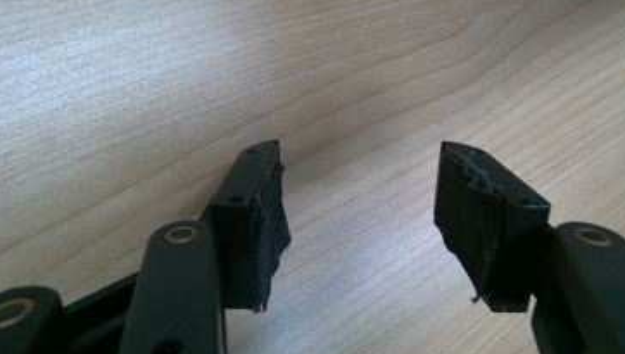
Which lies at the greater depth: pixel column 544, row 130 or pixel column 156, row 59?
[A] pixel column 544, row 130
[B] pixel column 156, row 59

A

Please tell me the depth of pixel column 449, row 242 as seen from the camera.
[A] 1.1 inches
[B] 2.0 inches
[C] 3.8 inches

C

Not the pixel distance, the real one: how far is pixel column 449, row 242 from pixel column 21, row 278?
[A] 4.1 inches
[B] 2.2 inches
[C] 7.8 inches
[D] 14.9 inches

A

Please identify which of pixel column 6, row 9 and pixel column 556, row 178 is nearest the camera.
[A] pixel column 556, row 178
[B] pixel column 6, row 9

B

